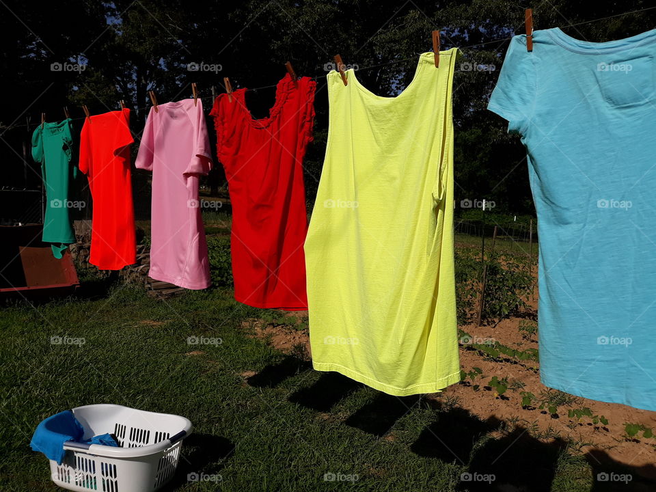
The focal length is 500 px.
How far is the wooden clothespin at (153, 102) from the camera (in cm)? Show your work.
Edge pixels: (150, 90), (157, 112)
True size: about 15.3 cm
Size in pixels = sqrt((157 - 150)^2 + (112 - 90)^2) = 23 px
Distance = focal length * true size / size in pixels = 500 * 15.3 / 23 = 332.6 cm
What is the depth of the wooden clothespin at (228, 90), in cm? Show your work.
Edge pixels: (225, 77), (231, 101)
True size: about 15.3 cm
Size in pixels = sqrt((231 - 225)^2 + (101 - 77)^2) = 25 px
Distance = focal length * true size / size in pixels = 500 * 15.3 / 25 = 306.0 cm
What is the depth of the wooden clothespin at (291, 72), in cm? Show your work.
Edge pixels: (286, 61), (295, 81)
True size: about 11.4 cm
Size in pixels = sqrt((295 - 286)^2 + (81 - 61)^2) = 22 px
Distance = focal length * true size / size in pixels = 500 * 11.4 / 22 = 259.1 cm
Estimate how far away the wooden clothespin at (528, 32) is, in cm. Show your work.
Edge pixels: (528, 8), (528, 52)
True size: about 17.5 cm
Size in pixels = 52 - 8 = 44 px
Distance = focal length * true size / size in pixels = 500 * 17.5 / 44 = 198.9 cm
